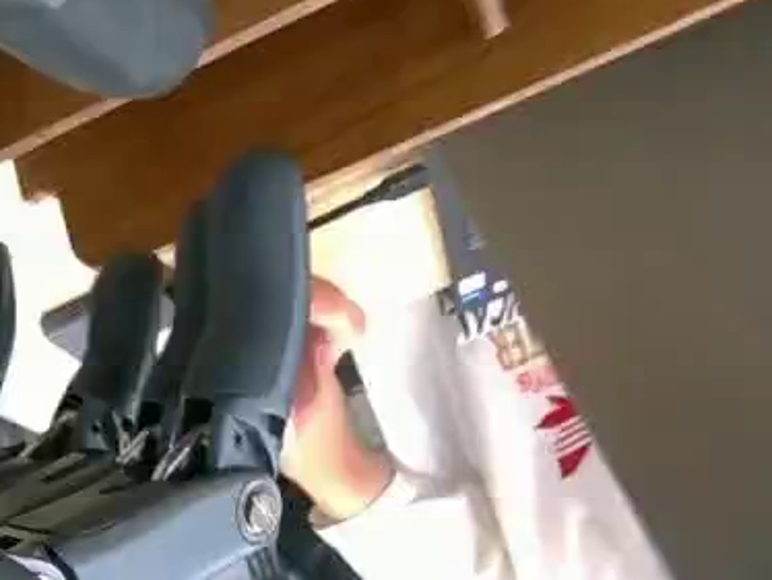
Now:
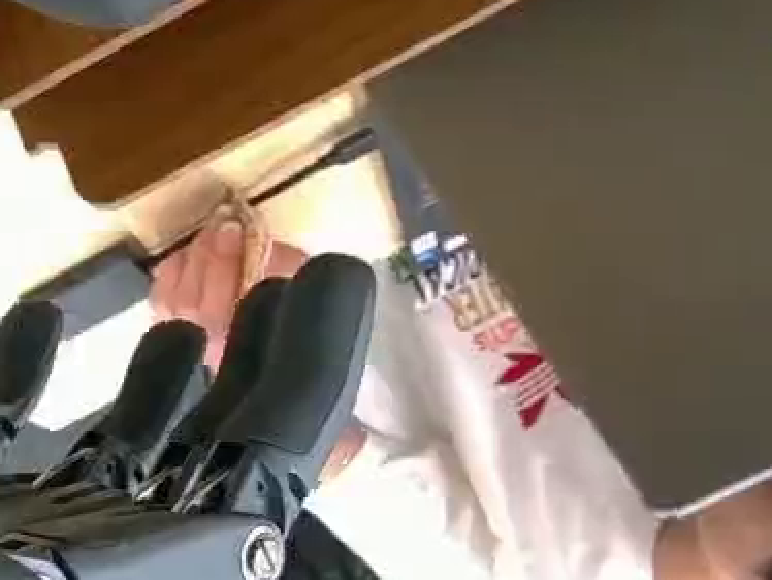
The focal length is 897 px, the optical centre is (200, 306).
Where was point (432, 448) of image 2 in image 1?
[464, 490]
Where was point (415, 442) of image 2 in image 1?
[448, 482]
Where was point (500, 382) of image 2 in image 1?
[540, 426]
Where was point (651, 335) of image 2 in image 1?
[715, 431]
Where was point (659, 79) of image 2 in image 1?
[743, 139]
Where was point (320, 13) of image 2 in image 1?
[363, 67]
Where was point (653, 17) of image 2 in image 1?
[741, 69]
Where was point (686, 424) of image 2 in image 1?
[749, 538]
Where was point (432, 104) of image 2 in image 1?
[489, 147]
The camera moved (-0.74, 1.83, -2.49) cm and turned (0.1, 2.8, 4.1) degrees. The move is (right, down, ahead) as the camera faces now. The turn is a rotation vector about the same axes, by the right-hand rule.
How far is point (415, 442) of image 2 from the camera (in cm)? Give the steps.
Same point in image 1: (448, 482)
Lens distortion: small
With the camera's turn undone = (448, 482) rotated by (-0.1, -2.8, -4.1) degrees = (413, 465)
Parallax in y = 465 - 442 = 23 px
Pixels from centre = 465 - 306 = 159 px
Depth = (focal length × move down - pixels from centre × move ahead) / parallax = (897 × 1.83 - 159 × (-2.49)) / 23 = (1641.51 - (-395.91)) / 23 = 2037.42 / 23 = 88.6 cm
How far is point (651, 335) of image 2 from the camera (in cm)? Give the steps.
Same point in image 1: (715, 431)
Lens distortion: small
With the camera's turn undone = (715, 431) rotated by (-0.1, -2.8, -4.1) degrees = (666, 395)
Parallax in y = 395 - 335 = 60 px
Pixels from centre = 395 - 306 = 89 px
Depth = (focal length × move down - pixels from centre × move ahead) / parallax = (897 × 1.83 - 89 × (-2.49)) / 60 = (1641.51 - (-221.61)) / 60 = 1863.12 / 60 = 31.1 cm
